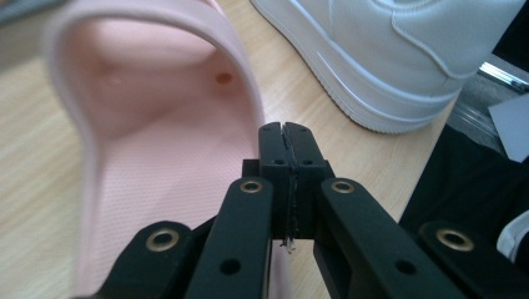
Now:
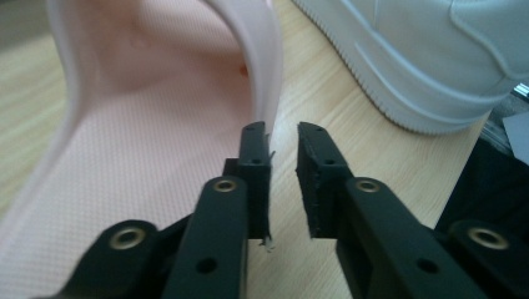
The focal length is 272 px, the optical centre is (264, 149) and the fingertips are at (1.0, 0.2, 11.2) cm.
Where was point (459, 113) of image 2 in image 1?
[416, 113]
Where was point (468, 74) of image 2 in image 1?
[416, 76]
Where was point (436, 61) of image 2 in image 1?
[386, 66]
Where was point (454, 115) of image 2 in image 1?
[412, 114]
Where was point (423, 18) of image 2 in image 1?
[370, 27]
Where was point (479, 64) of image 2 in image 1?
[423, 67]
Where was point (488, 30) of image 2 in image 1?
[425, 37]
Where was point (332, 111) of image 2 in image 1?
[300, 117]
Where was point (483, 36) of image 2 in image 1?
[422, 43]
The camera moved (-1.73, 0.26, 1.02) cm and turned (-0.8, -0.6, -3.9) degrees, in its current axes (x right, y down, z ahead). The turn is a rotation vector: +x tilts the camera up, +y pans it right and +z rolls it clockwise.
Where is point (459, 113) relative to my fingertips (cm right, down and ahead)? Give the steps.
In image 1: (416, 113)
Lens distortion: small
With the camera's turn undone = (416, 113) rotated by (0.8, 0.6, 3.9) degrees = (422, 120)
Parallax in x = 422 - 459 = -37 px
Pixels from centre = 422 - 264 = 158 px
Depth = (focal length * move right - pixels from centre * move ahead) / parallax = (272 * (-1.73) - 158 * 1.02) / (-37) = (-470.56 - 161.16) / (-37) = -631.72 / (-37) = 17.1 cm
Right of the camera = (x - centre x) * depth / focal length = (459 - 264) * 17.1 / 272 = 12.3 cm
Down from the camera = (y - centre y) * depth / focal length = (113 - 149) * 17.1 / 272 = -2.3 cm
Offset = (right, down, depth) - fingertips = (12.3, -2.3, 17.1) - (1.0, 0.2, 11.2) = (11.3, -2.5, 5.9) cm
Would closing now pinch that exact spot? no
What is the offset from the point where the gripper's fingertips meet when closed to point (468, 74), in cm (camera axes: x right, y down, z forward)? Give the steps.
In image 1: (416, 76)
Lens distortion: small
With the camera's turn undone = (416, 76) rotated by (0.8, 0.6, 3.9) degrees = (425, 82)
Parallax in x = 425 - 468 = -43 px
Pixels from centre = 425 - 264 = 161 px
Depth = (focal length * move right - pixels from centre * move ahead) / parallax = (272 * (-1.73) - 161 * 1.02) / (-43) = (-470.56 - 164.22) / (-43) = -634.78 / (-43) = 14.8 cm
Right of the camera ≈ 11.2 cm
Down from the camera ≈ -4.2 cm
Offset = (right, down, depth) - fingertips = (11.2, -4.2, 14.8) - (1.0, 0.2, 11.2) = (10.2, -4.4, 3.6) cm
Would closing now pinch that exact spot? no
